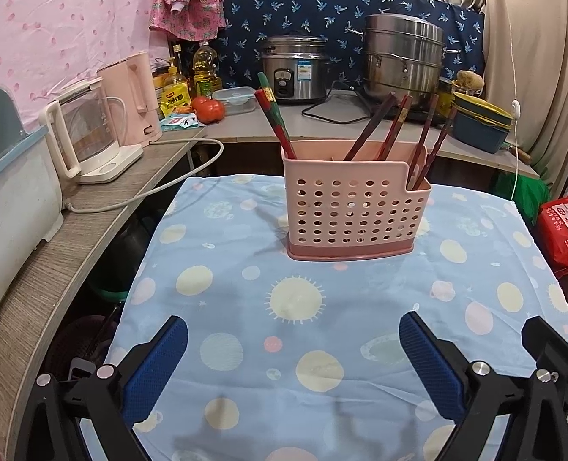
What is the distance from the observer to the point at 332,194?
0.286 metres

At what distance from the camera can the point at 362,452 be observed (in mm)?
162

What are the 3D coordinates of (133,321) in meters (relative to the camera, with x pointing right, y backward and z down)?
(-0.196, -0.282, 0.115)

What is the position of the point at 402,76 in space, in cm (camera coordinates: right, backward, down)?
(36.1, -64.1, -48.1)

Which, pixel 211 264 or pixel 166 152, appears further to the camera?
pixel 166 152

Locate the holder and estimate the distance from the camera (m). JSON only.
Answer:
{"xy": [350, 207], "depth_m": 0.295}

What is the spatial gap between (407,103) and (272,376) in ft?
1.154

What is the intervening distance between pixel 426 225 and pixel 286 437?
37.3 centimetres

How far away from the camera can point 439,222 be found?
0.393 meters

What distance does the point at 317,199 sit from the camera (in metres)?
0.292

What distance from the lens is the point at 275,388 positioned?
0.221m

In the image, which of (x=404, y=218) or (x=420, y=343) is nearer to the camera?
(x=420, y=343)

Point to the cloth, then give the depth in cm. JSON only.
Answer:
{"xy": [249, 386], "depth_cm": 22.3}

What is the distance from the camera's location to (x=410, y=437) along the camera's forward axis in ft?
0.541

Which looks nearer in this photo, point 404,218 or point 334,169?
point 334,169

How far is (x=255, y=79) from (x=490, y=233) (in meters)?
1.145

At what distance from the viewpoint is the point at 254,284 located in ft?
1.061

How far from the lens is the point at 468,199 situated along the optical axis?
44.7 centimetres

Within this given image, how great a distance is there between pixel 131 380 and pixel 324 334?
234 millimetres
